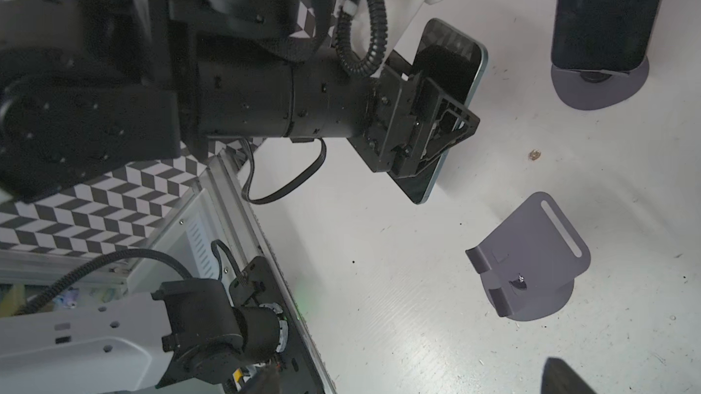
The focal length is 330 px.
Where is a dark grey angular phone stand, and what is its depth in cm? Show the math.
Location: (527, 263)
Opposite edges: (486, 294), (575, 231)
Size in the image = sqrt((575 - 486)^2 + (294 - 231)^2) = 109 px
Actual size: about 8.2 cm
Depth = focal length * actual size / size in the image = 330 * 8.2 / 109 = 24.8 cm
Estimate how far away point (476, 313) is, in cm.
32.6
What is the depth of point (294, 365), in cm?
39.7
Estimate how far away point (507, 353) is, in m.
0.307
